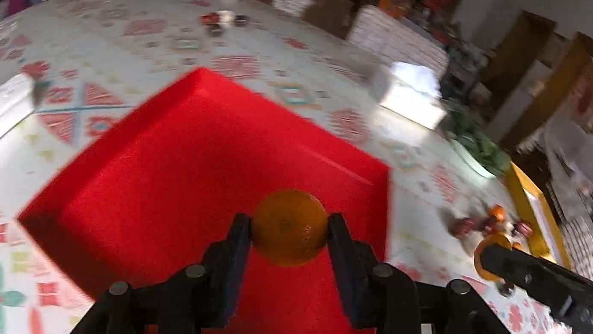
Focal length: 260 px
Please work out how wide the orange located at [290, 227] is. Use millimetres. roughly 33 mm
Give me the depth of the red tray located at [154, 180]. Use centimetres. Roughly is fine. roughly 18 cm
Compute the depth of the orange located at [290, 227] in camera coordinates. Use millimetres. roughly 106 mm
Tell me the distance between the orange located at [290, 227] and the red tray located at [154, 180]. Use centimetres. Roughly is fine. roughly 13 cm
